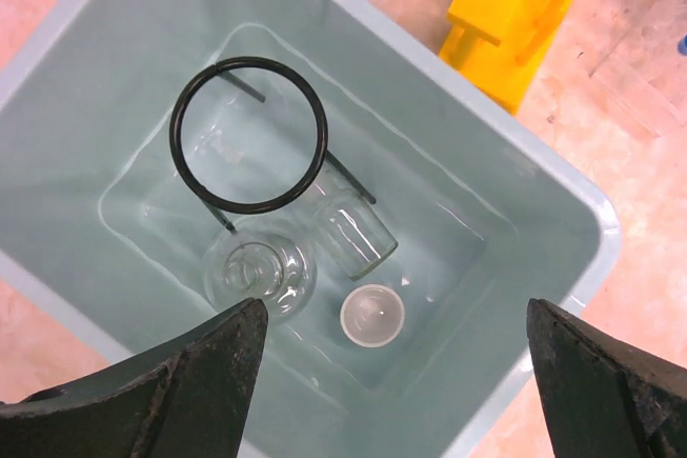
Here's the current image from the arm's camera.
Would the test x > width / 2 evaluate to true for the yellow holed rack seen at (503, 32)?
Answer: yes
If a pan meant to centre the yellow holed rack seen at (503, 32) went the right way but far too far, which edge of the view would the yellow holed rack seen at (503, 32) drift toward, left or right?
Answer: left
